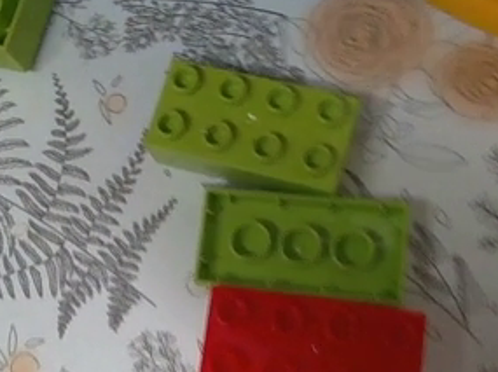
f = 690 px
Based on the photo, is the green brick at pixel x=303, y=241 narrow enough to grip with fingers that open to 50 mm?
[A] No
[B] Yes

[B]

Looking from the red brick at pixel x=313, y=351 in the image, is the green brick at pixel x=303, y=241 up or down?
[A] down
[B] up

[B]

